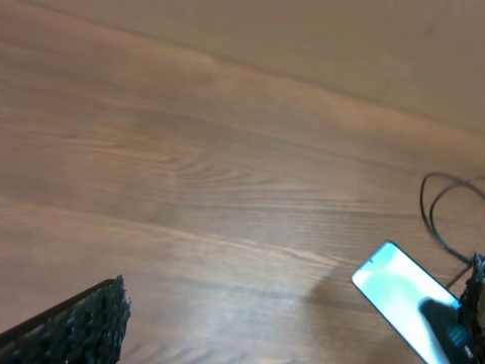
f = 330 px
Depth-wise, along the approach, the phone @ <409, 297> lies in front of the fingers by 21.4 cm.
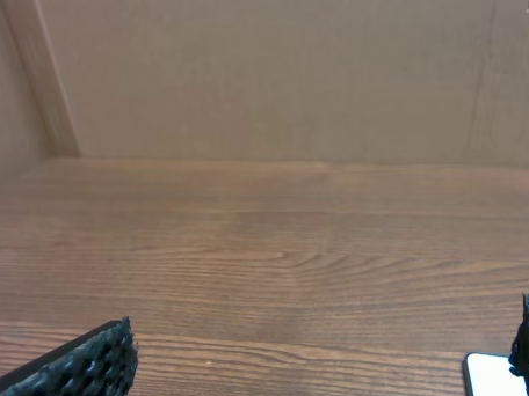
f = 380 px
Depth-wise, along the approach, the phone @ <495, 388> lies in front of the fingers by 11.0 cm.
